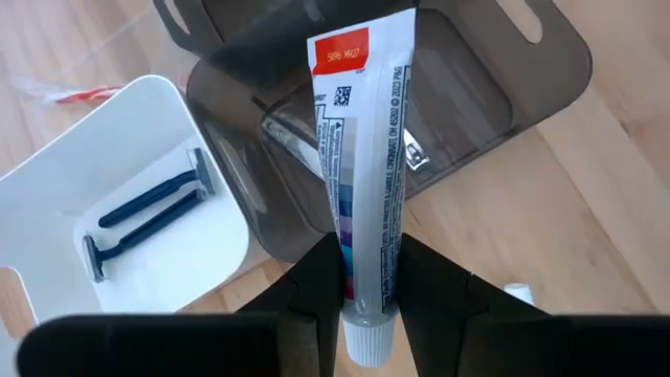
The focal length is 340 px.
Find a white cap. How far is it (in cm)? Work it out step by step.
Position in the image: (369, 342)
Opposite edges: (345, 340), (393, 343)
Size in pixels = sqrt((393 - 345)^2 + (343 - 340)^2) = 48 px
Actual size ≈ 1.4 cm
Distance from the camera = focal length * actual size / size in pixels = 340 * 1.4 / 48 = 9.9 cm
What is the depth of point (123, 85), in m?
0.313
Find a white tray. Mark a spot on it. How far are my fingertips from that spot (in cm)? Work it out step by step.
Where the fingertips would meet: pixel (369, 251), depth ≈ 11.0 cm
White tray: pixel (157, 115), depth ≈ 23.9 cm
Forward = object depth - fingertip depth = 23.9 - 11.0 = 12.9 cm
Right of the fingertips ≈ -13.8 cm
Down from the fingertips ≈ -7.4 cm
Straight-line distance = sqrt(forward^2 + right^2 + down^2) = sqrt(12.9^2 + (-13.8)^2 + (-7.4)^2) = 20.3 cm
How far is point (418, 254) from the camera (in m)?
0.086
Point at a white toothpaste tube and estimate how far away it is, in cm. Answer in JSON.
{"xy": [360, 147], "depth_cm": 8.0}
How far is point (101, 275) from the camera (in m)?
0.276
